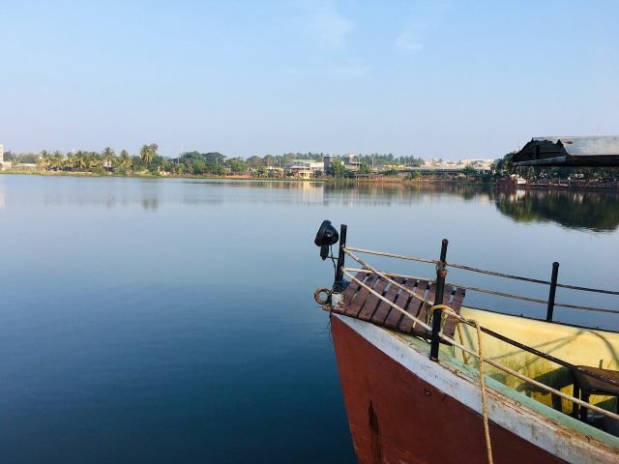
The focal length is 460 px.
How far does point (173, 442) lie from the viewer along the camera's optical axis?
7.45m

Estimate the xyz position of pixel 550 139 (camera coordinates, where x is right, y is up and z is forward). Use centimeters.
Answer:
(282, 108, 535)

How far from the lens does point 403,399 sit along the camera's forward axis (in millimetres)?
5117

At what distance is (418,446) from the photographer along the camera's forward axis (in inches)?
201

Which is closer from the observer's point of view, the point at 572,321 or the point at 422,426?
the point at 422,426

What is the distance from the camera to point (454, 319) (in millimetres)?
5160

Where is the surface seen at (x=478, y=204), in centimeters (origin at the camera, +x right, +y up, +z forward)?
(2324, 380, 6303)

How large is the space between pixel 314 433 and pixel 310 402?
3.26ft

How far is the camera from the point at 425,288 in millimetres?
6422

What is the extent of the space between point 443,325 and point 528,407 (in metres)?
1.45

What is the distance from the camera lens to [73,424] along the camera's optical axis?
7824mm

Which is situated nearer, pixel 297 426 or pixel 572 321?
pixel 297 426

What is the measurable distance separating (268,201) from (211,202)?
8.05m

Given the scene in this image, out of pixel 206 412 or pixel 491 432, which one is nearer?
pixel 491 432

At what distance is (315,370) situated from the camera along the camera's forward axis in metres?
10.1

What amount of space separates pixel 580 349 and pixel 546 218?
138 ft

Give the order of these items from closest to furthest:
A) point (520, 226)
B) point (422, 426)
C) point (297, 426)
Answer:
point (422, 426)
point (297, 426)
point (520, 226)

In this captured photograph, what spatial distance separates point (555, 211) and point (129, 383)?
53.9 m

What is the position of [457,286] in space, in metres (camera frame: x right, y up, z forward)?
(2.15, -0.79, 6.64)

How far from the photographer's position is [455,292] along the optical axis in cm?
651

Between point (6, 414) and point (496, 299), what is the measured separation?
571 inches

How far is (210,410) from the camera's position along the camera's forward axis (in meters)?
8.41

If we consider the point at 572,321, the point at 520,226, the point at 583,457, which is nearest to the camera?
the point at 583,457
